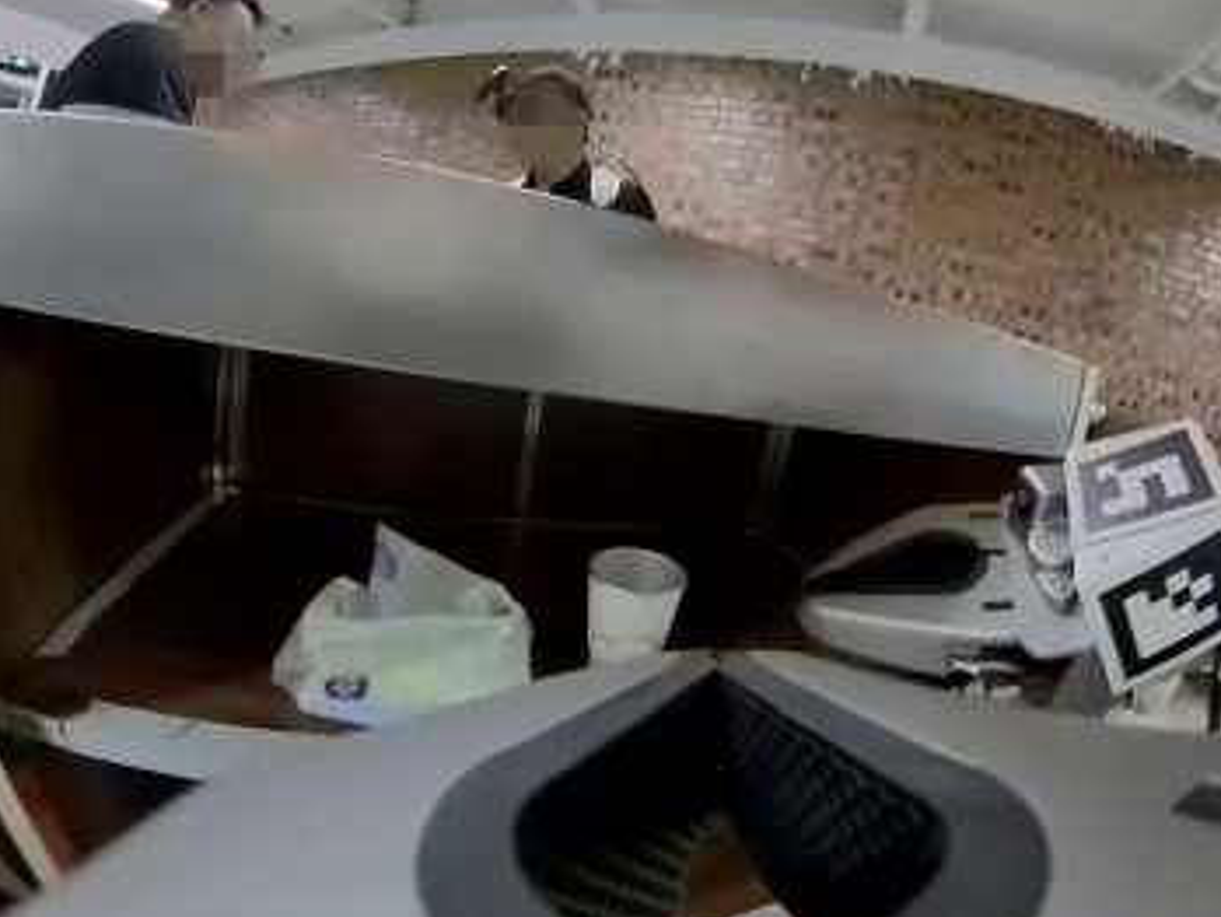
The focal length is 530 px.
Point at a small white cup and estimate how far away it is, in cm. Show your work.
Pixel: (634, 603)
Endpoints: (589, 605), (680, 605)
Size in the image = 680 − 589 = 91 px
True size ≈ 6.4 cm
Depth = focal length × true size / size in the image = 530 × 6.4 / 91 = 37.3 cm
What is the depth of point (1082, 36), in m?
1.77
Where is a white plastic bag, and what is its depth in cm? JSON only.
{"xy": [397, 642], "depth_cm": 28.8}
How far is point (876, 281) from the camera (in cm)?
217.9
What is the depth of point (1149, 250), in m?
1.86
